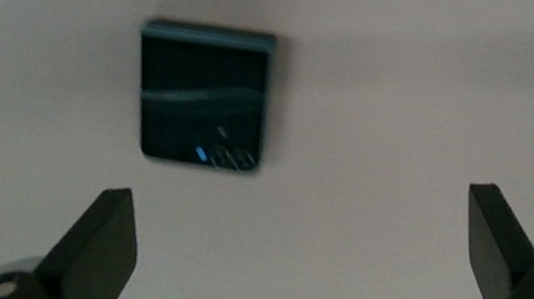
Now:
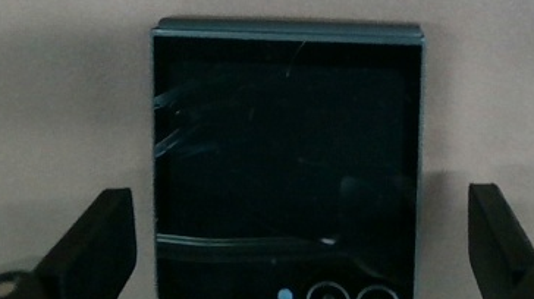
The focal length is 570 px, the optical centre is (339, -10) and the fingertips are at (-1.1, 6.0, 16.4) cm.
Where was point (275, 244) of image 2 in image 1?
[196, 127]
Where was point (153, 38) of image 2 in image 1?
[143, 36]
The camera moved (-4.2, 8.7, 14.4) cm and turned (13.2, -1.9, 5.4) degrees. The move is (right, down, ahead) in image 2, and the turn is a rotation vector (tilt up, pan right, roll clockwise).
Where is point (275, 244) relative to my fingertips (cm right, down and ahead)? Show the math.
In image 1: (196, 127)
Lens distortion: small
With the camera's turn undone = (196, 127) rotated by (-13.2, 1.9, -5.4) degrees = (225, 289)
Disparity in x = 225 − 275 = -50 px
Pixels from centre = 225 − 339 = -114 px
Depth = (focal length × move right − pixels from centre × move ahead) / disparity = (570 × (-4.2) − (-114) × 14.4) / (-50) = (-2394 − (-1641.6)) / (-50) = -752.4 / (-50) = 15.0 cm
Right of the camera = (x − centre x) × depth / focal length = (275 − 339) × 15.0 / 570 = -1.7 cm
Down from the camera = (y − centre y) × depth / focal length = (244 − (-10)) × 15.0 / 570 = 6.7 cm
Offset = (right, down, depth) − fingertips = (-1.7, 6.7, 15.0) − (-1.1, 6.0, 16.4) = (-0.6, 0.7, -1.4) cm
If I closed now, would that point be between the fingertips? yes
